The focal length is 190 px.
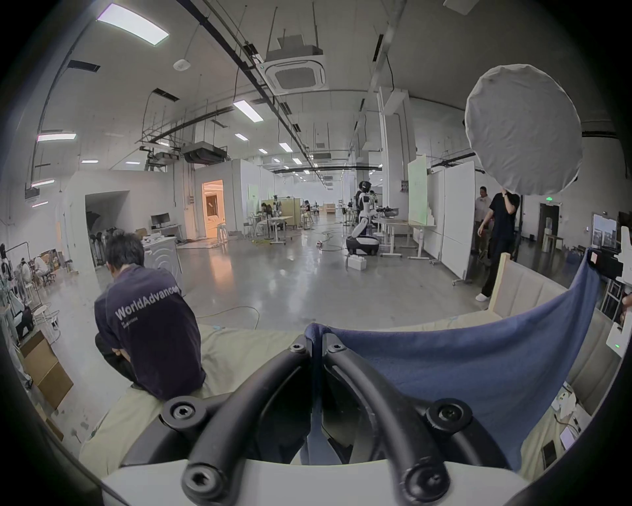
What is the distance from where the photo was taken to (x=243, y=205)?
6415mm

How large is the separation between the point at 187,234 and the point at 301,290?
606.1cm

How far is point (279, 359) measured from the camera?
76 mm

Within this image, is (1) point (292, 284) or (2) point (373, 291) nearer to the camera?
(2) point (373, 291)

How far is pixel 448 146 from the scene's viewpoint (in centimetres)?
535.0

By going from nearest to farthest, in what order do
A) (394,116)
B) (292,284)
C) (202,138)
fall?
1. (292,284)
2. (394,116)
3. (202,138)

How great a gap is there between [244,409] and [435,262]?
3.939m

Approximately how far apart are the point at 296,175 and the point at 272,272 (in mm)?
5018

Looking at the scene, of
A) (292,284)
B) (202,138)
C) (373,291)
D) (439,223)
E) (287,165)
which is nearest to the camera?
(373,291)

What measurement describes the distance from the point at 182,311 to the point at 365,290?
2.226m

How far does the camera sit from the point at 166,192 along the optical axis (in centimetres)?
562.6

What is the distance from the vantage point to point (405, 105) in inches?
177.79

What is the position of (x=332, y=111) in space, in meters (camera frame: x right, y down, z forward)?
(0.604, -5.127, 5.502)

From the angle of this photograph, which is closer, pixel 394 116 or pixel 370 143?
pixel 394 116

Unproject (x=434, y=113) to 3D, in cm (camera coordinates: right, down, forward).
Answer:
(443.5, -530.2, 480.5)

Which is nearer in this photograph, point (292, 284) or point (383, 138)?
point (292, 284)

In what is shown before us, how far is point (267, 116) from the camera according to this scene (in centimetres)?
516.6

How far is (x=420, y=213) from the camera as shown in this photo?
3.506m

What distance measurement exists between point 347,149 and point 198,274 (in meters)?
7.058

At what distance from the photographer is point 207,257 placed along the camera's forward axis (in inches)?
168.93

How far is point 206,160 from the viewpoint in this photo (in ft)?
18.379

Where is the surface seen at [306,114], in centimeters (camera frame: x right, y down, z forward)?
(-37.0, -519.2, 575.7)

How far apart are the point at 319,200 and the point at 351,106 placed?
3.795 meters
